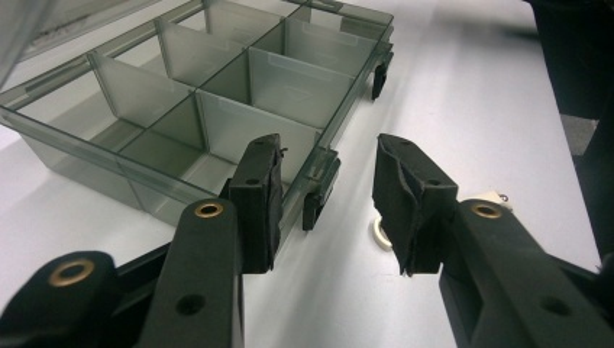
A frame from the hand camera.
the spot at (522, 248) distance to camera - 0.06 m
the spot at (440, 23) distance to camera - 0.34 m
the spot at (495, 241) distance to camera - 0.06 m
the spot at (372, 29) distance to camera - 0.24 m
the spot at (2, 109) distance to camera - 0.12 m
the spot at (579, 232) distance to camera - 0.16 m
